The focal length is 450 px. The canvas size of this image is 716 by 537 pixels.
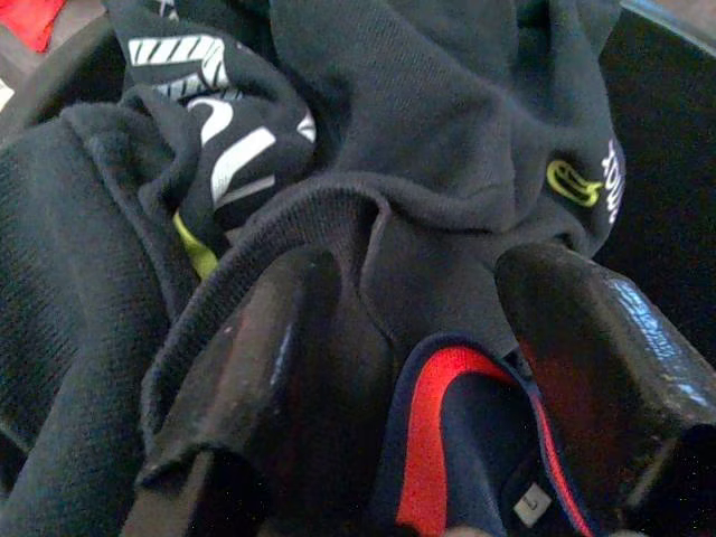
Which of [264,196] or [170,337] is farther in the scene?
[264,196]

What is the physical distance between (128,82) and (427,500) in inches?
5.41

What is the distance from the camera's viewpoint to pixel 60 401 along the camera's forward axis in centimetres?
7.9

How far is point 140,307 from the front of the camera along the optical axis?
3.43 inches

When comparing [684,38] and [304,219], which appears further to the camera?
[684,38]

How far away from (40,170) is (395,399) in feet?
0.31

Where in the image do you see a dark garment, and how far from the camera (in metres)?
(425, 168), 0.130 metres

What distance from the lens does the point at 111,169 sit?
10.0 cm

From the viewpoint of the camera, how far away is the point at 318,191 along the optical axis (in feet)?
0.34

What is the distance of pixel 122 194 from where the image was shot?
9.7cm

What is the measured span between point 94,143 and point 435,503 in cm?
10.9

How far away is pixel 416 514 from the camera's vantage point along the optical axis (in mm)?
95

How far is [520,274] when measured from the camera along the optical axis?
0.329ft

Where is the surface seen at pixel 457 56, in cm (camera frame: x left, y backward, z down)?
(-3.0, -13.9, -6.4)

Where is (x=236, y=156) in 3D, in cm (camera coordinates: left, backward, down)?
(2.8, -10.7, -2.5)

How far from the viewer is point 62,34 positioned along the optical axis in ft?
2.06

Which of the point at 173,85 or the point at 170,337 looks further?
the point at 173,85

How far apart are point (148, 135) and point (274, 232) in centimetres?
4.5
